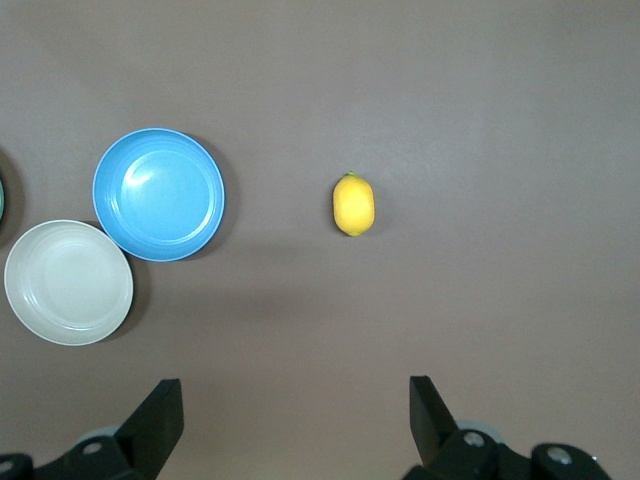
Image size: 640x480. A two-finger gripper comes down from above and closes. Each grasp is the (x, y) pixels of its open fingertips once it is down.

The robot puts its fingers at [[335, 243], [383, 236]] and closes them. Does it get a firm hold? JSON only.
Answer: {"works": false, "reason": "slips"}

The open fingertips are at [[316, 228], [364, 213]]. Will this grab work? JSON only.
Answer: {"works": false, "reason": "finger_hits_object"}

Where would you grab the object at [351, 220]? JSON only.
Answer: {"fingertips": [[326, 207], [379, 200]]}

